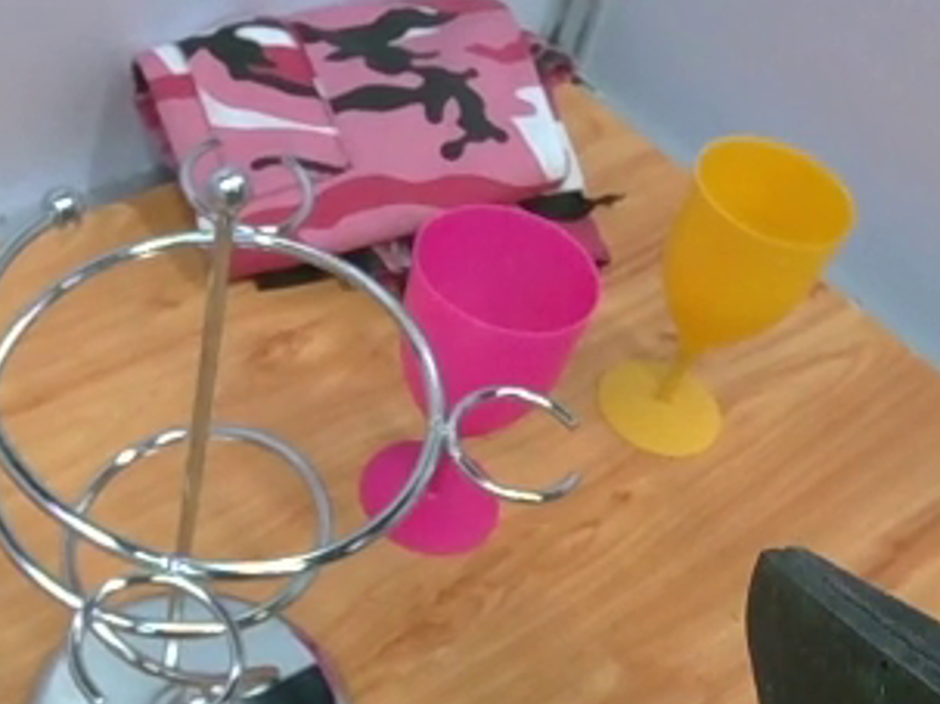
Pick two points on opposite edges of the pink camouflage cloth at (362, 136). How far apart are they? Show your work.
Real size ≈ 24.5 cm
Edges: (158, 152), (560, 122)
Apparent size = √((560 - 158)² + (152 - 122)²) = 403 px
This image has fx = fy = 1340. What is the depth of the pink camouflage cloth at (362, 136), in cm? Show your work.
Depth = focal length · real size / apparent size = 1340 · 24.5 / 403 = 81.5 cm
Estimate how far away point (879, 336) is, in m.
0.864
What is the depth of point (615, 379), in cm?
78.7
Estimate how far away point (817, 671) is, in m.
0.125
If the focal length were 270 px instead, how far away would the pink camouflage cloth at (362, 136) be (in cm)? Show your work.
Depth = focal length · real size / apparent size = 270 · 24.5 / 403 = 16.4 cm
